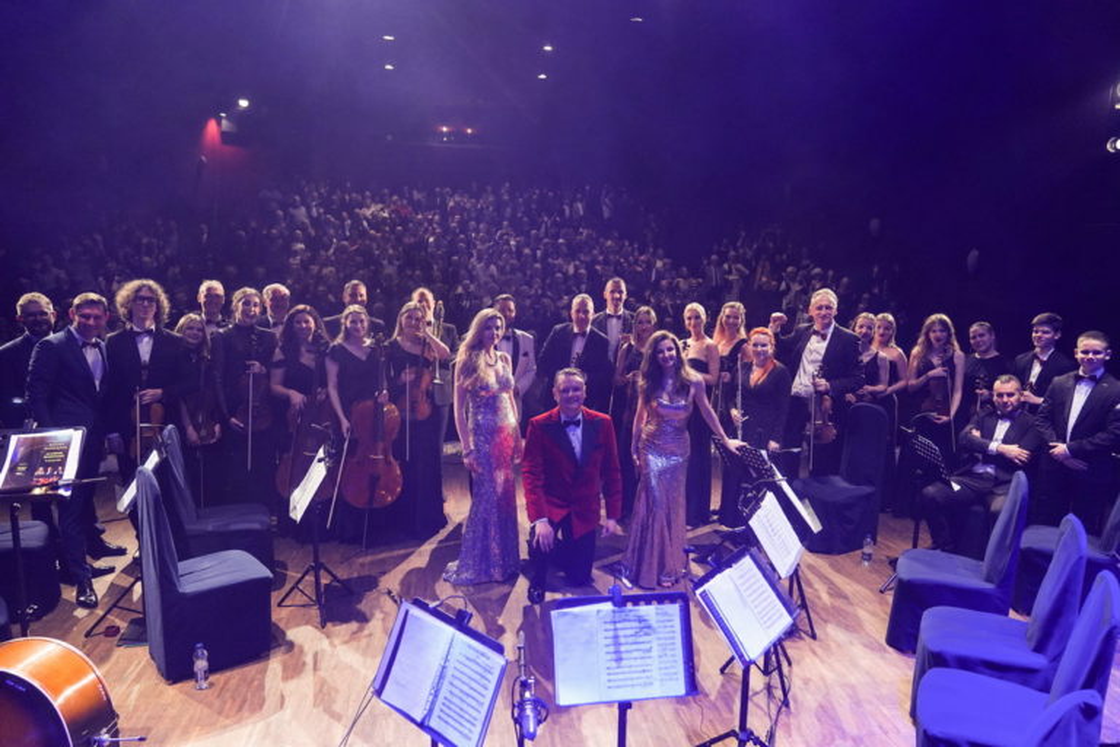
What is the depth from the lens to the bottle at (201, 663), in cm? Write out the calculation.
Edge pixels: (200, 642), (200, 690)
Real size across the line of sight: about 22.3 cm
Apparent size = 690 - 642 = 48 px
Focal length: about 750 px
Distance from the camera = focal length * real size / apparent size = 750 * 22.3 / 48 = 348.4 cm
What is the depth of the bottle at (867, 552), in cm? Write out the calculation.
Edge pixels: (868, 534), (866, 566)
Real size across the line of sight: about 20.7 cm
Apparent size = sqrt((868 - 866)^2 + (566 - 534)^2) = 32 px
Distance from the camera = focal length * real size / apparent size = 750 * 20.7 / 32 = 485.2 cm
